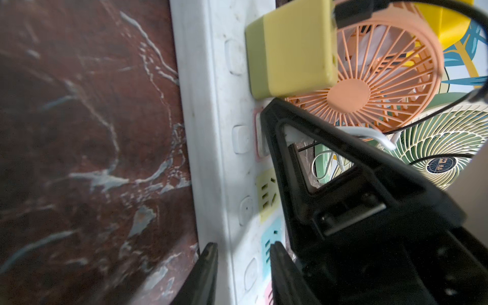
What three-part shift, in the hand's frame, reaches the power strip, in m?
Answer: 0.006 m to the left, then 0.034 m up, then 0.019 m forward
